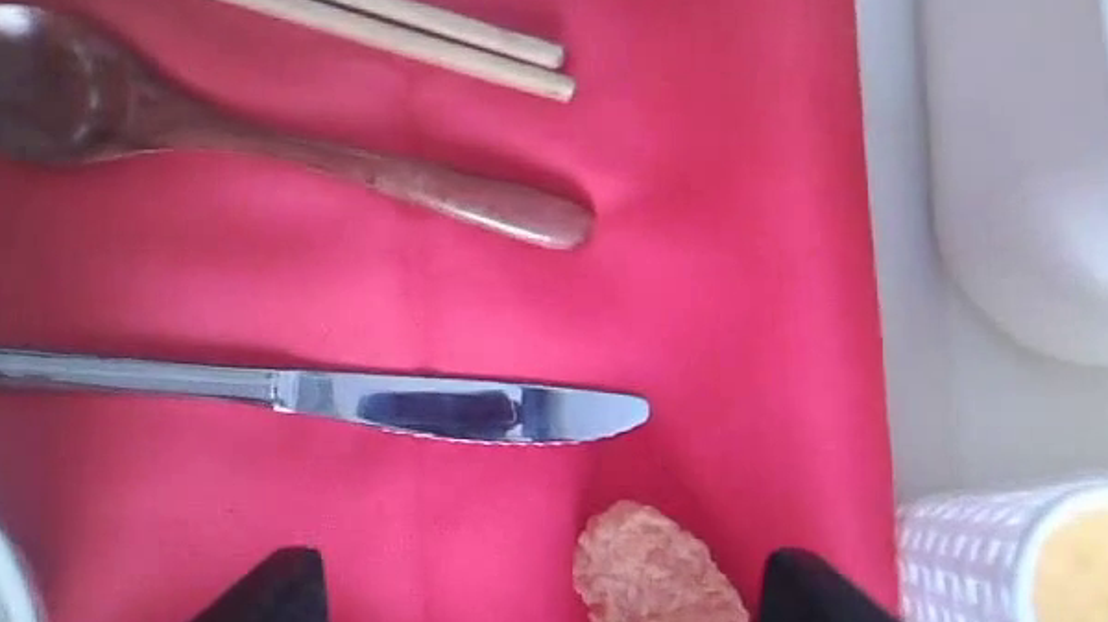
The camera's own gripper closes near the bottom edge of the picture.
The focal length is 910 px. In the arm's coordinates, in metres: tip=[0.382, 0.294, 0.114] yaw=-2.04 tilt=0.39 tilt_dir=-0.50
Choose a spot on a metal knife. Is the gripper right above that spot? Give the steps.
Metal knife: pixel (442, 406)
Going straight down, the gripper lands at: (529, 500)
Gap right in the image: about -0.024 m
Gap up in the image: about 0.026 m
Image right, in the arm's axes = (cos(yaw), sin(yaw)) = (cos(-2.04), sin(-2.04)) = (-0.452, -0.892)
Image up, in the arm's axes = (-sin(yaw), cos(yaw)) = (0.892, -0.452)
Move = gap right * image right + gap up * image up = -0.024 * (-0.452, -0.892) + 0.026 * (0.892, -0.452) = (0.034, 0.010) m
New position = tip + move = (0.382, 0.294) + (0.034, 0.010) = (0.416, 0.304) m
Distance to move = sqrt(0.034^2 + 0.010^2) = 0.035 m
Lined up (within 0.02 m)? 0.035 >= 0.02, so no
